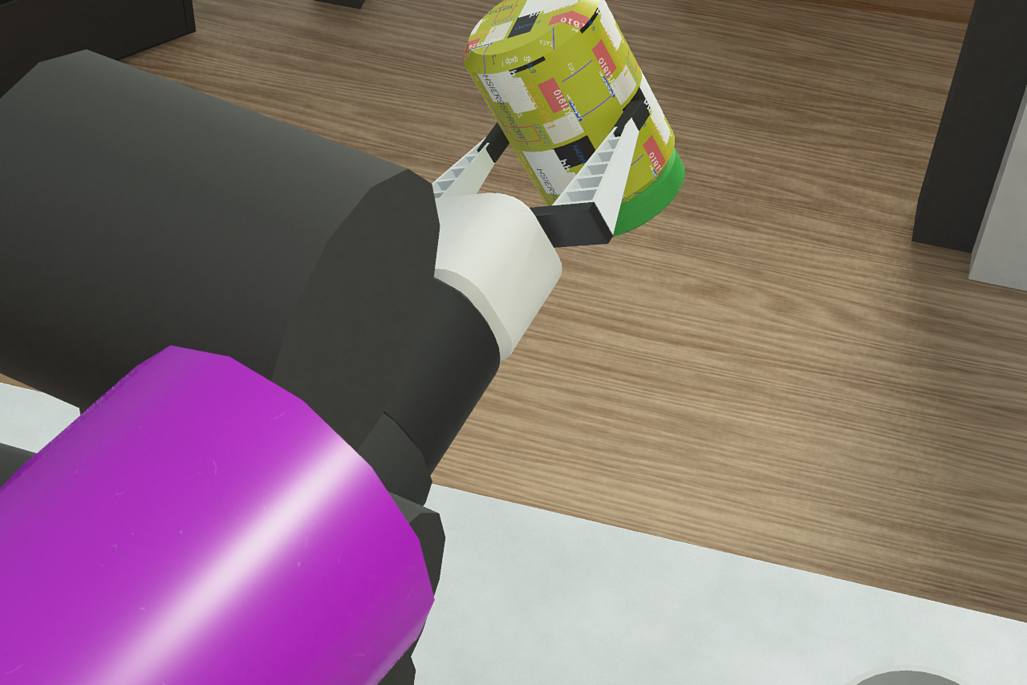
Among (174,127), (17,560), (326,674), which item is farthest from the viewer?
(174,127)

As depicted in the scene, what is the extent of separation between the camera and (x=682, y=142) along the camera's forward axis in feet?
7.639

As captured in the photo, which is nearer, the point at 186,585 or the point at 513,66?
the point at 186,585

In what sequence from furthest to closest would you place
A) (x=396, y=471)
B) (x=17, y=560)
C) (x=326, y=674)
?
1. (x=396, y=471)
2. (x=326, y=674)
3. (x=17, y=560)

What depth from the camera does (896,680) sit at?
777 millimetres

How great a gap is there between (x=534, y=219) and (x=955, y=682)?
277 mm

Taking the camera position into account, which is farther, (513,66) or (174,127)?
(513,66)

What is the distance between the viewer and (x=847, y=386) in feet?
6.727

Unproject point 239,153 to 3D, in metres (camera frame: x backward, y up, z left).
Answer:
(-0.481, 0.052, 0.076)

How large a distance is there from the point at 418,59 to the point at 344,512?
215.9 centimetres

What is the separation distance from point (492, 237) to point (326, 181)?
0.247 meters

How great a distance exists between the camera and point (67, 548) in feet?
0.957

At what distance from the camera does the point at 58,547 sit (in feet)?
0.957

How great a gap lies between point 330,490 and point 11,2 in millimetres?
2060

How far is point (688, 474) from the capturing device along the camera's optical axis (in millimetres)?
1955

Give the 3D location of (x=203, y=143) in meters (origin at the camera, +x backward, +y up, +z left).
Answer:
(-0.483, 0.055, 0.086)

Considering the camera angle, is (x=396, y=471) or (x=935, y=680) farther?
(x=935, y=680)

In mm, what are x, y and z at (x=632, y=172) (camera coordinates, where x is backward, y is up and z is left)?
(-797, 78, -55)

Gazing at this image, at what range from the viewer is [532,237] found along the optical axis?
73.1 centimetres

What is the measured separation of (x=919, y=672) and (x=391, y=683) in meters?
0.249

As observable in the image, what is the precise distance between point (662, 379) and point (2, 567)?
69.98 inches

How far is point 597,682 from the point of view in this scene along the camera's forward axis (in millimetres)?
888

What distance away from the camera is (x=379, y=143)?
90.76 inches
